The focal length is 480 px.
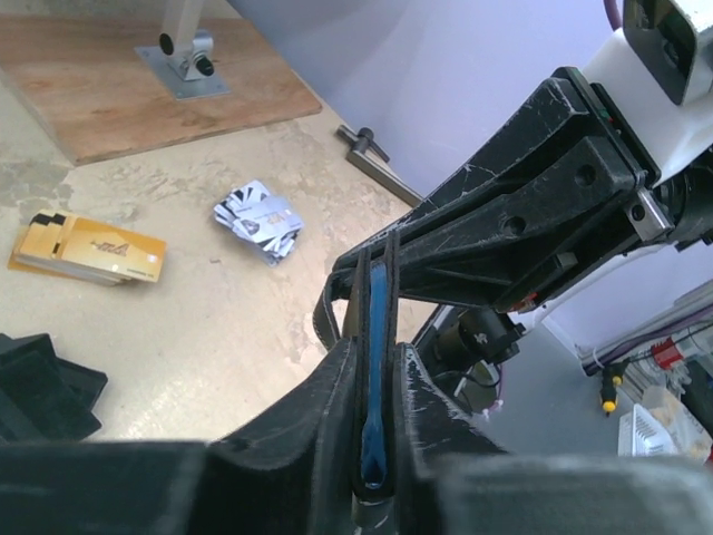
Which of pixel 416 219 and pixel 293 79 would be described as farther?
pixel 293 79

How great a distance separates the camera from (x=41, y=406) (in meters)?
0.402

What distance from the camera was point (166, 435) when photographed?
0.466 m

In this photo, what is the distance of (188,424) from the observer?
18.93 inches

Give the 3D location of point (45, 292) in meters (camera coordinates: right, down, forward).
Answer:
(-0.294, 0.024, 0.481)

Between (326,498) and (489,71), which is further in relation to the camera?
(489,71)

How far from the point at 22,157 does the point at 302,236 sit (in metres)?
0.326

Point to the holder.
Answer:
(374,302)

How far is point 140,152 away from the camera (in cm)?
62.8

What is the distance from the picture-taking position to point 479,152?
0.646ft

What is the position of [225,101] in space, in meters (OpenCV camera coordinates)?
(-0.196, -0.251, 0.748)

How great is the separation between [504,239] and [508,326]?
43.6 cm

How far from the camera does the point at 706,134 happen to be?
0.159m

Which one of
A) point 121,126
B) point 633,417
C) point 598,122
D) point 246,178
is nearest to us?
point 598,122

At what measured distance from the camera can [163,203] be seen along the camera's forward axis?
60.5 cm

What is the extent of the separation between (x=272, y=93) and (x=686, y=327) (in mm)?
812

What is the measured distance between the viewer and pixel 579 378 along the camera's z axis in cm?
85.6

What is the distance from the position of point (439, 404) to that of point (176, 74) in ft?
2.430
